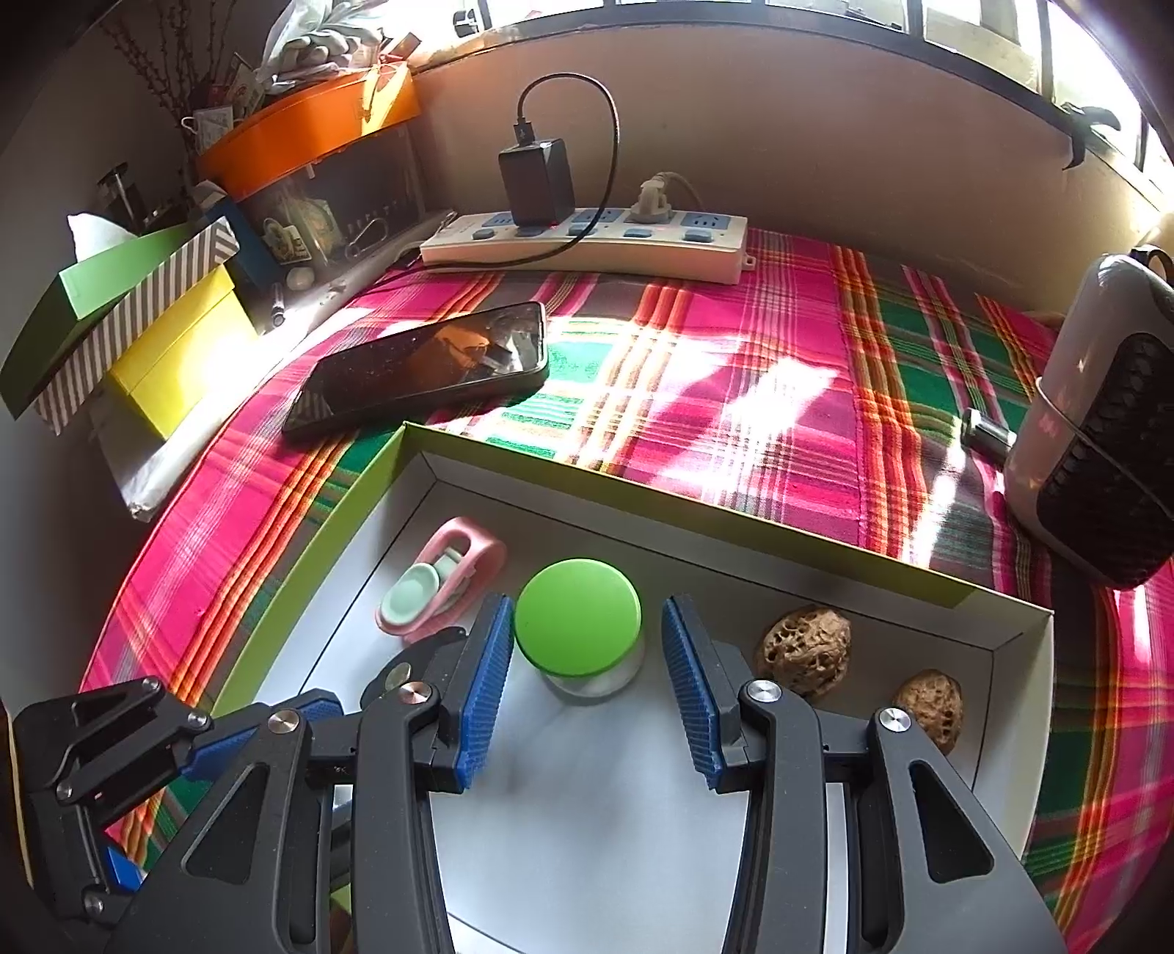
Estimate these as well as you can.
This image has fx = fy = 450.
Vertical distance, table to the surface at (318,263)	2.3 centimeters
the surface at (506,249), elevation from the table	1.7 centimeters
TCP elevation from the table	1.5 centimeters
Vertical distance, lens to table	14.0 centimeters
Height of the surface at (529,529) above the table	0.0 centimeters
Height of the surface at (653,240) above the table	2.5 centimeters
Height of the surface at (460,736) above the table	6.0 centimeters
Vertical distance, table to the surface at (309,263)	2.6 centimeters
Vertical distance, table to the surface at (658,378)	0.0 centimeters
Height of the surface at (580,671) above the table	3.0 centimeters
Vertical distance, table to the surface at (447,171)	5.1 centimeters
